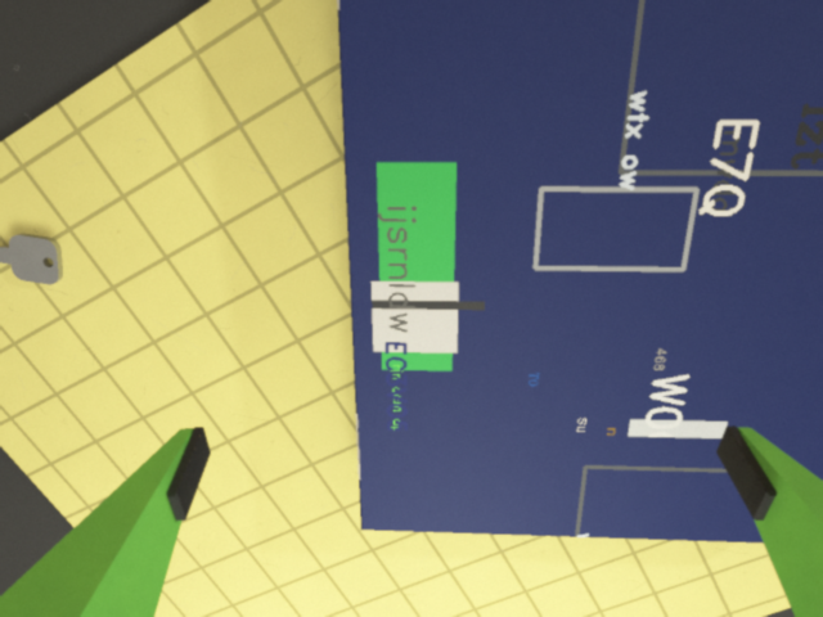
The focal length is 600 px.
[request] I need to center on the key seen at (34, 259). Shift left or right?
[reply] left
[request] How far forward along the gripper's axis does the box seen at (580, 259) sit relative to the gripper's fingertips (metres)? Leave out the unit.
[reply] 0.079
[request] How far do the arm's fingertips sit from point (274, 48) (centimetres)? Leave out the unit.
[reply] 14.6
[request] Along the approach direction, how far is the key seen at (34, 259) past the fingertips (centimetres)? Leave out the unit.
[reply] 10.8
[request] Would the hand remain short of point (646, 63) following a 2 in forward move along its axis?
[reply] Yes.
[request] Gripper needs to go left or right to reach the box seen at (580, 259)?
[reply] right
